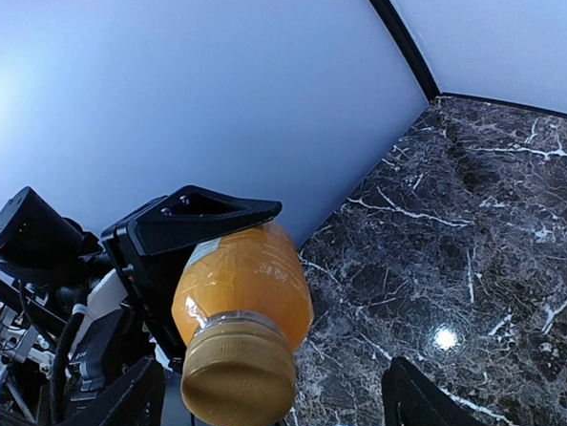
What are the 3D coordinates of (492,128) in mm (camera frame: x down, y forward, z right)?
(-161, 529, 403)

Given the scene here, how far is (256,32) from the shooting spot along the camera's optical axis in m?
0.55

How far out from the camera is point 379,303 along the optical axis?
48.2cm

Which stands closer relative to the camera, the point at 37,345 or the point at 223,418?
the point at 223,418

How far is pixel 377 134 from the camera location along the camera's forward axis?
73.2 cm

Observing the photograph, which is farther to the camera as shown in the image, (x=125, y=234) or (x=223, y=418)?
(x=125, y=234)

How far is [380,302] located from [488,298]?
16.9 cm

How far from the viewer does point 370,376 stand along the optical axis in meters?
0.41

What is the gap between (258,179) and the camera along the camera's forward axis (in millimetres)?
651

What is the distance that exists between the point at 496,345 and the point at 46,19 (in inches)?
32.66

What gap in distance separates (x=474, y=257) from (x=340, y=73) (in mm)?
452

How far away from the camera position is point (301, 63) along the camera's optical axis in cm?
60.2

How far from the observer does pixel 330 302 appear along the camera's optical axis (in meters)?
0.54

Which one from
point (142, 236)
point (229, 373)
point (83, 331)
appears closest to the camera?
point (229, 373)

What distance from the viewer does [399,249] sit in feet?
1.71

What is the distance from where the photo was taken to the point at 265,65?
57.7 cm

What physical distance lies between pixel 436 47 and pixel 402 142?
23.7 cm

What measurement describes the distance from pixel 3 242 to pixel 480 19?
0.72 meters

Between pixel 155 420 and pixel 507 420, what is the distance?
1.247 feet

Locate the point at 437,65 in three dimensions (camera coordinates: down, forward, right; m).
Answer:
(-0.343, 0.655, 0.363)

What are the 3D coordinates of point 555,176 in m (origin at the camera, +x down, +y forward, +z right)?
(-0.056, 0.387, 0.424)

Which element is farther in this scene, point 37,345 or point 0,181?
point 37,345

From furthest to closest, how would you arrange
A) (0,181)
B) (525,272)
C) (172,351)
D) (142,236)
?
(0,181) → (525,272) → (172,351) → (142,236)
